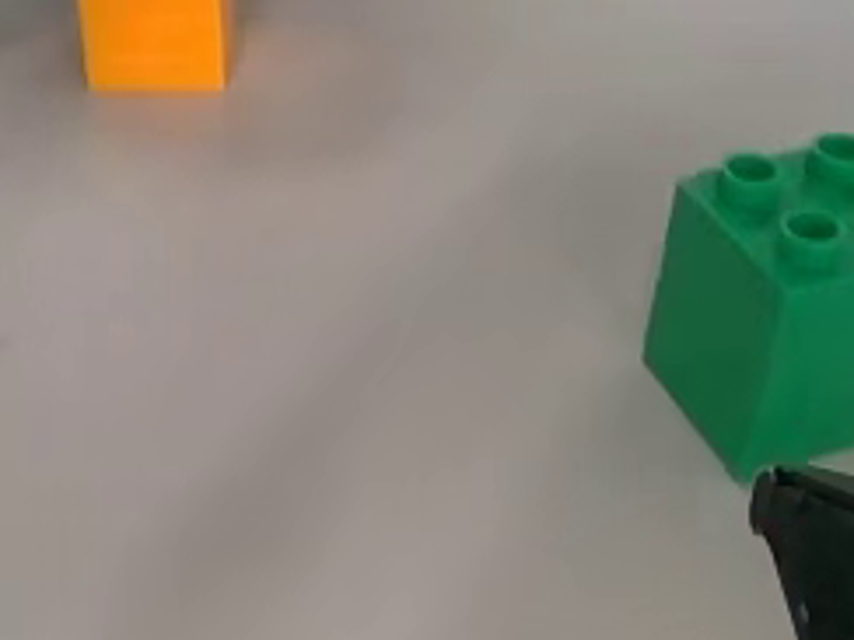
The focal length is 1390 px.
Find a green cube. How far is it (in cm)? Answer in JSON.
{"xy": [813, 271], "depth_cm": 19.6}
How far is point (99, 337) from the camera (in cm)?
24.9
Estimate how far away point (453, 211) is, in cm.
27.0
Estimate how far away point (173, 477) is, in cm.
22.2
